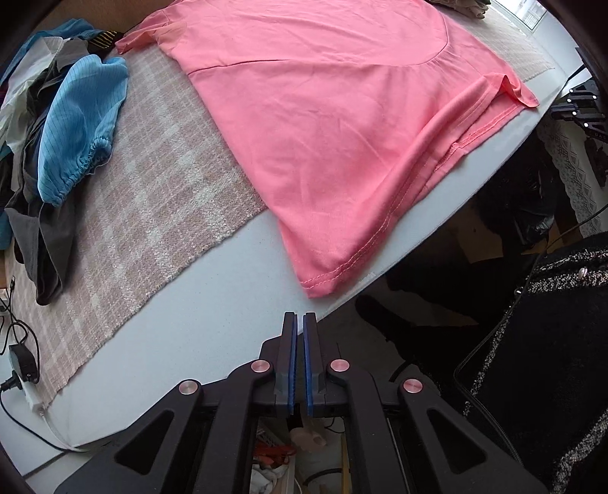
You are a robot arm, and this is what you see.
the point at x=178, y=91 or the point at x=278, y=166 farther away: The point at x=178, y=91.
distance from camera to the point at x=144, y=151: 21.3 centimeters.
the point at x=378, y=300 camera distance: 86.8 centimeters.
